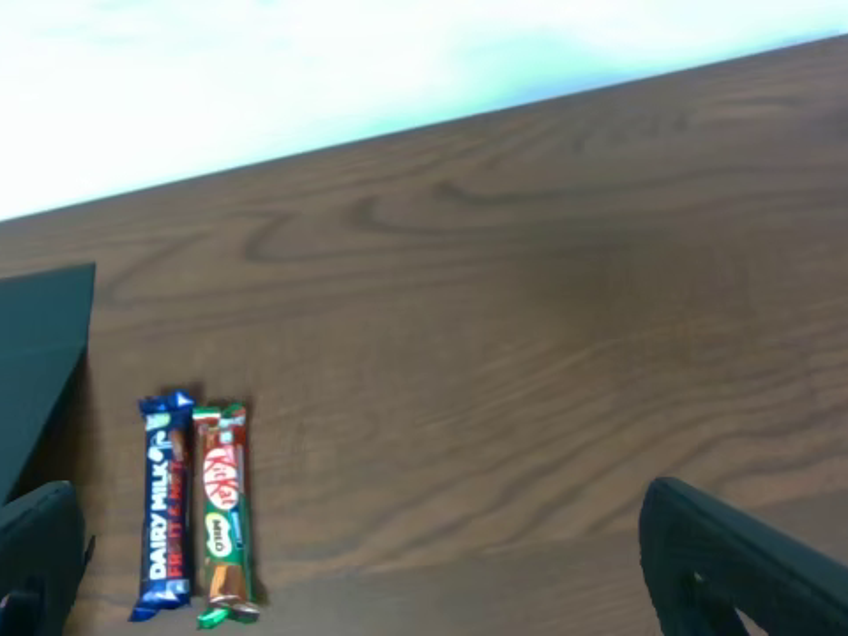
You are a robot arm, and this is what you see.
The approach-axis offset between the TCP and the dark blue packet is 271 millimetres.
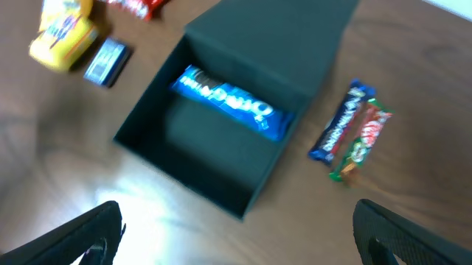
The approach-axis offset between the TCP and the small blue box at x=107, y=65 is 325 millimetres.
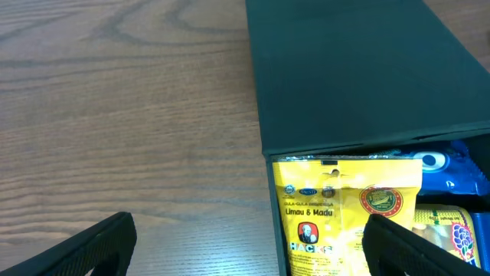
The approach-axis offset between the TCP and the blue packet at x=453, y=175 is 115 millimetres.
